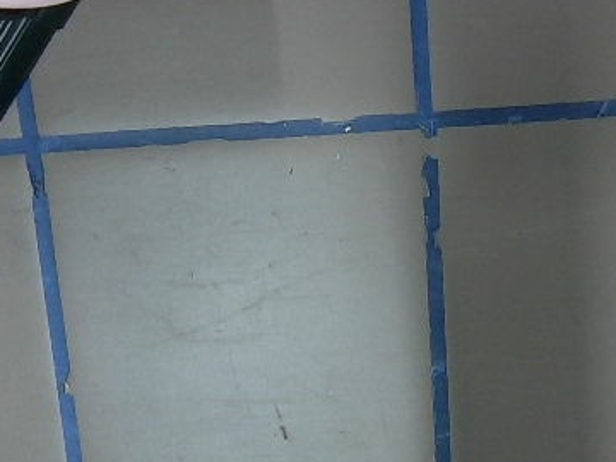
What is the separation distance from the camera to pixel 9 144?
0.499 meters

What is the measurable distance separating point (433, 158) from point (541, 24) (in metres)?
0.100

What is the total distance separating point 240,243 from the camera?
49.9cm

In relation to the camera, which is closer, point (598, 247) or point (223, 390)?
point (598, 247)

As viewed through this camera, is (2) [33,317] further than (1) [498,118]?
Yes

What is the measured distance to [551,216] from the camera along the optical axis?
0.480 meters

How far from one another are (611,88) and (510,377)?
7.47 inches

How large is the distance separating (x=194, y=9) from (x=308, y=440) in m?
0.278

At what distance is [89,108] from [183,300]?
130 mm

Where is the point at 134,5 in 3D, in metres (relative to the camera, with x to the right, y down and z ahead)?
(-0.101, -0.132, 0.480)

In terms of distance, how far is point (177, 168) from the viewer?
1.621 feet

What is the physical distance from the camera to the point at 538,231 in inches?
18.99

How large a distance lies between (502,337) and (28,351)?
0.994ft

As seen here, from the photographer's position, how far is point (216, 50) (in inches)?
18.92

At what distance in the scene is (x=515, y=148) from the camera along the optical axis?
1.560ft

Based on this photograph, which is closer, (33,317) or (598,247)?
(598,247)

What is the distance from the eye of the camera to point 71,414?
20.71 inches

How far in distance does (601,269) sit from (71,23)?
0.353 meters

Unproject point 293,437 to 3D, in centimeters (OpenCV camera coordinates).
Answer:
(-0.9, 13.5, 51.6)

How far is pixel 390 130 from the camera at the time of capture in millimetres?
480

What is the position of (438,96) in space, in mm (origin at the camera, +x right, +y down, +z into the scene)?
(79, -81, 474)
